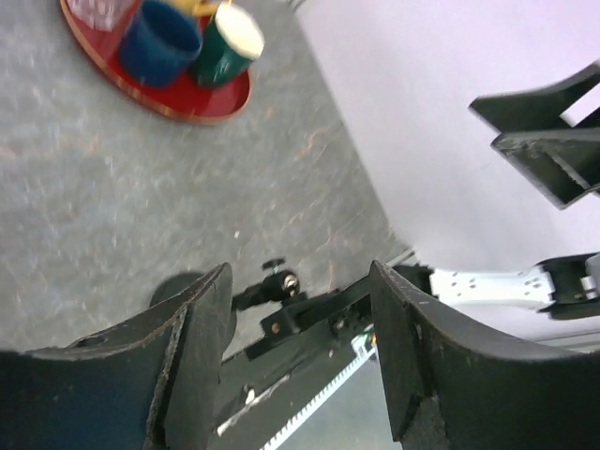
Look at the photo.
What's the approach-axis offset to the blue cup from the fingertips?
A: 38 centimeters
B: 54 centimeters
A
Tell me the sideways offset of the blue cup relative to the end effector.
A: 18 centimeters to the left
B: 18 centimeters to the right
A
